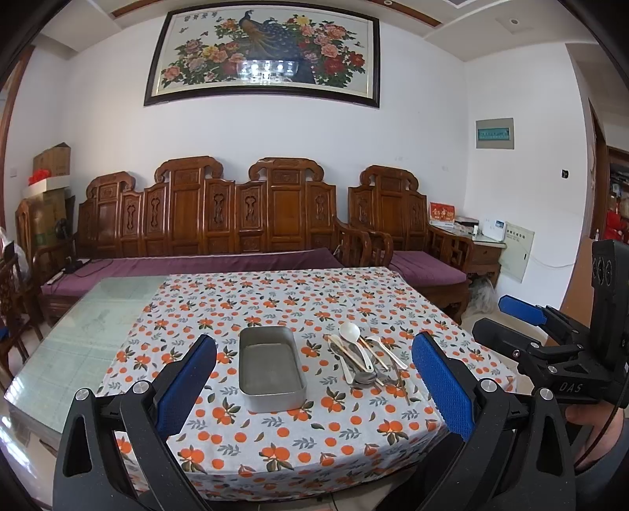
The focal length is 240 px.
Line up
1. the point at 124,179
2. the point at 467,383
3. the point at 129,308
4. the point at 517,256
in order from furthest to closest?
the point at 517,256
the point at 124,179
the point at 129,308
the point at 467,383

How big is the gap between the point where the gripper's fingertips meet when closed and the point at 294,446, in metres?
0.32

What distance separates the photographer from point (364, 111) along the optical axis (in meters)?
1.56

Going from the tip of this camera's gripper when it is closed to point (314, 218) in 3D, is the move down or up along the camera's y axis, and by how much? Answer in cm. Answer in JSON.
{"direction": "up", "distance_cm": 37.8}

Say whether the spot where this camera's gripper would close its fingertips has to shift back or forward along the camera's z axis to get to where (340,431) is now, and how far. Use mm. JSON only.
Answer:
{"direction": "forward", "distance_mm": 221}

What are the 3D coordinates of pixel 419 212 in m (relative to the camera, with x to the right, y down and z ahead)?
(0.867, -0.455, 1.834)

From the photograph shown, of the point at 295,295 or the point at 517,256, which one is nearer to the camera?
the point at 295,295

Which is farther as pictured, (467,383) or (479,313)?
(479,313)

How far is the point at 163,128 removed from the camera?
1292 millimetres

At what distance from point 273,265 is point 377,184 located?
1.01 metres

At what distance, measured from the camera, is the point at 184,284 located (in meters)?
0.84

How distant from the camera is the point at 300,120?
4.934 ft

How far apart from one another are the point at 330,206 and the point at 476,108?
184.8 centimetres

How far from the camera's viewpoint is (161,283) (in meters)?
0.84

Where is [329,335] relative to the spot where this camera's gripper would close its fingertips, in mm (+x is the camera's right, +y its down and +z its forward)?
(39, 137, 462)

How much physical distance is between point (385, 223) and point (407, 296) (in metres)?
1.04

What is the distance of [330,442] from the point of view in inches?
12.91

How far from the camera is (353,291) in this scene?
882 millimetres

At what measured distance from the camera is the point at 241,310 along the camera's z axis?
713mm

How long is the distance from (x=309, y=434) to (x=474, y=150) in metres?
2.54

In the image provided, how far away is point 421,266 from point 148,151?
6.855 ft

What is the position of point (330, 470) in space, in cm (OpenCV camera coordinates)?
(2.8, 34.7, 30.6)

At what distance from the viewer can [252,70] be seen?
127.0 cm

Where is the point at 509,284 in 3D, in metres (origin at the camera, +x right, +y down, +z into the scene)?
(1.635, 0.142, 1.534)

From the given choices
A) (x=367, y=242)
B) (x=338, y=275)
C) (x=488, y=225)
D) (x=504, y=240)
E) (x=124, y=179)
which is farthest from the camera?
(x=488, y=225)

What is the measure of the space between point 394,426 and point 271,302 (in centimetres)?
53.8

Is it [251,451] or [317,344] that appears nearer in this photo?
[251,451]
